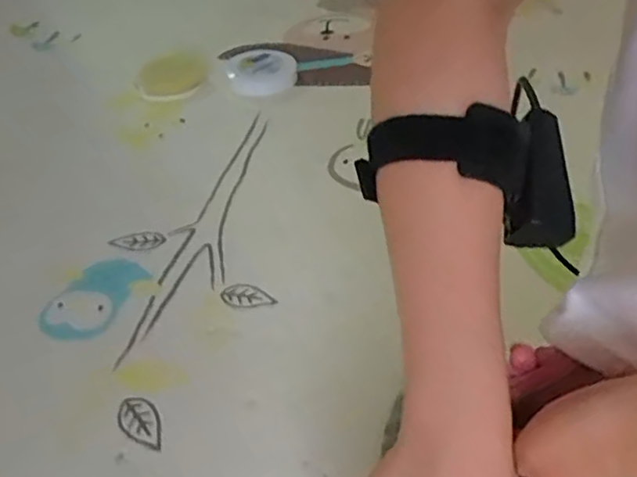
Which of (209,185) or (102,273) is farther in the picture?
(209,185)

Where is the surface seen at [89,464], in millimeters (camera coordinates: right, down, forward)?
(-164, 163, 435)

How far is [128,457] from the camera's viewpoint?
0.439 meters

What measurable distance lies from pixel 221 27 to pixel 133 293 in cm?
65.4

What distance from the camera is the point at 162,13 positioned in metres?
1.055

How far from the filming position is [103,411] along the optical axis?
18.36 inches

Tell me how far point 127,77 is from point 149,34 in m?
0.086

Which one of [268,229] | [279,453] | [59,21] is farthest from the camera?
[59,21]

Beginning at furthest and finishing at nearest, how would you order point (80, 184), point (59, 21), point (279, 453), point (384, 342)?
point (59, 21) → point (80, 184) → point (384, 342) → point (279, 453)

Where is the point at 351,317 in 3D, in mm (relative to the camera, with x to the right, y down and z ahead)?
(29, 67, 520)

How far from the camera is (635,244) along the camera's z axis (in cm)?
30.6

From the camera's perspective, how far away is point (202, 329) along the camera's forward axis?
1.725 ft

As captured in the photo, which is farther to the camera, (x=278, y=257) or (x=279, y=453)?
(x=278, y=257)

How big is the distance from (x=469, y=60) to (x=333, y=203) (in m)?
0.356

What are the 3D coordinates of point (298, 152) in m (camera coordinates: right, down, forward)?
(-0.024, -0.102, 0.720)

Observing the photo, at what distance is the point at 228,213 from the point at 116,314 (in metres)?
0.161

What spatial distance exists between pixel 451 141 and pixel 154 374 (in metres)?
0.320

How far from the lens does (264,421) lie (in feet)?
1.473

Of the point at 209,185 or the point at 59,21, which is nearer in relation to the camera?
the point at 209,185

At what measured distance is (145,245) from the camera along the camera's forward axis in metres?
0.610

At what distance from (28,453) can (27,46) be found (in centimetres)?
71.2

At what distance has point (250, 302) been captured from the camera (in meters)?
0.546

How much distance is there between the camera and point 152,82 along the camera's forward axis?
842mm
